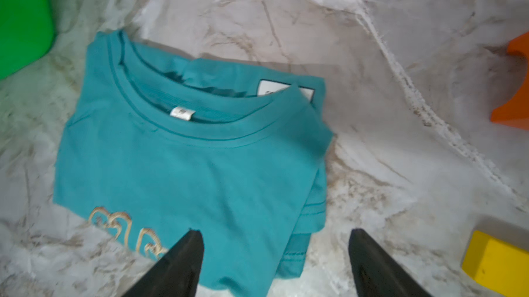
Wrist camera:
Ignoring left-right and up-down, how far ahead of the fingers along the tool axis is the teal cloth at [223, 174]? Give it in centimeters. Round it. About 7 centimeters along the axis.
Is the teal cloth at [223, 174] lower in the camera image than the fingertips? No.
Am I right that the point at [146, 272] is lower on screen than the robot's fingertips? Yes.
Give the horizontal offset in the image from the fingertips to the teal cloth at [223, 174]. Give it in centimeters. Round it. Probably 5 centimeters left.
